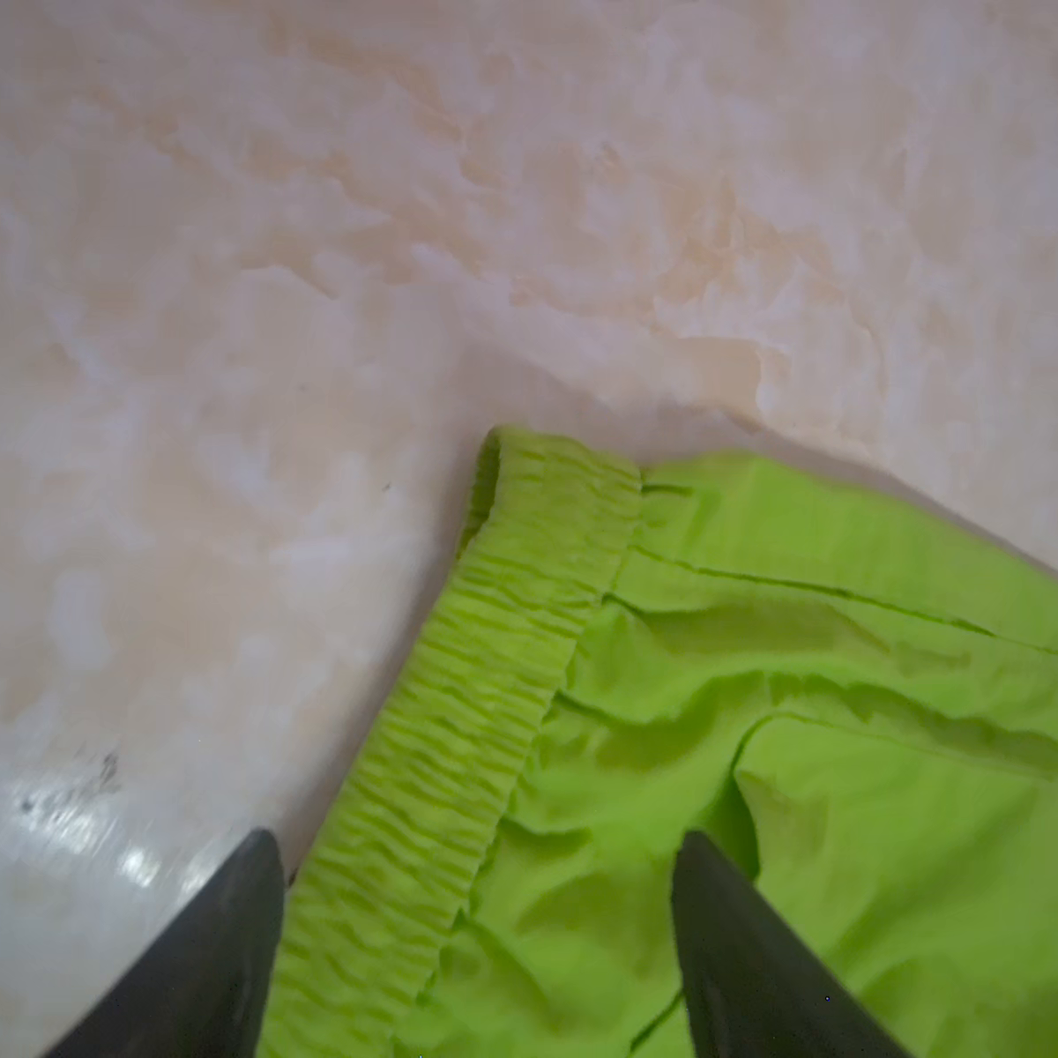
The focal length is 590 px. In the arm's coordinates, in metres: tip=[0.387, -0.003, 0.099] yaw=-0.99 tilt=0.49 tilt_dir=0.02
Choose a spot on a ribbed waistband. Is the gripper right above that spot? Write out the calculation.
Ribbed waistband: at (380, 894)
Where the gripper would land: (396, 709)
Error right in the image ≈ -0.005 m
Error up in the image ≈ -0.046 m
Image right, in the arm's axes = (cos(yaw), sin(yaw)) = (cos(-0.99), sin(-0.99)) = (0.549, -0.836)
Image up, in the arm's axes = (-sin(yaw), cos(yaw)) = (0.836, 0.549)
Move = error right × image right + error up × image up = -0.005 × (0.549, -0.836) + (-0.046) × (0.836, 0.549) = (-0.041, -0.021) m
Target = tip + move = (0.387, -0.003) + (-0.041, -0.021) = (0.346, -0.024) m
Length of the move = √((-0.041)² + (-0.021)²) = 0.046 m
Lined up (within 0.02 m)? 0.046 ≥ 0.02, so no
